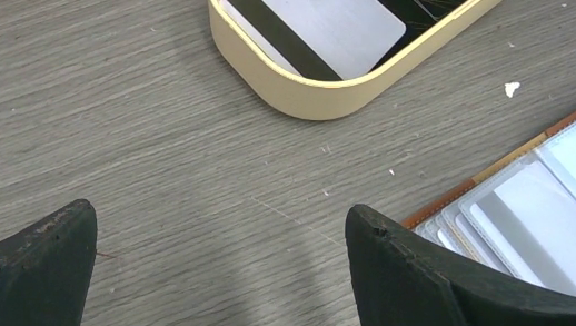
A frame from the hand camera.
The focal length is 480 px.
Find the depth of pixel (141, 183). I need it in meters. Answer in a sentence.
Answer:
Looking through the camera, pixel (141, 183) is about 0.224 m away.
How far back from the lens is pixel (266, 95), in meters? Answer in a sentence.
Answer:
Pixel (266, 95) sits 0.234 m from the camera.
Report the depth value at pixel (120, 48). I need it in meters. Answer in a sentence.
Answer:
In this image, the depth of pixel (120, 48) is roughly 0.248 m.
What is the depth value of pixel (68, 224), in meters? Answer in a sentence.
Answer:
From where the picture was taken, pixel (68, 224) is about 0.117 m away.
